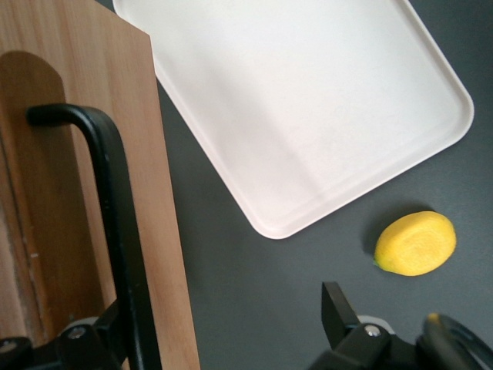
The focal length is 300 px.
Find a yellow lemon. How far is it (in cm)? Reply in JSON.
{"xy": [414, 244], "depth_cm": 30.3}
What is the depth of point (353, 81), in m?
0.324
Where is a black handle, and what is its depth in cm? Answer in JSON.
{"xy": [100, 131], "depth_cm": 10.6}
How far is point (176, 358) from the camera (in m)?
0.192
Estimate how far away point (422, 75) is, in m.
0.308
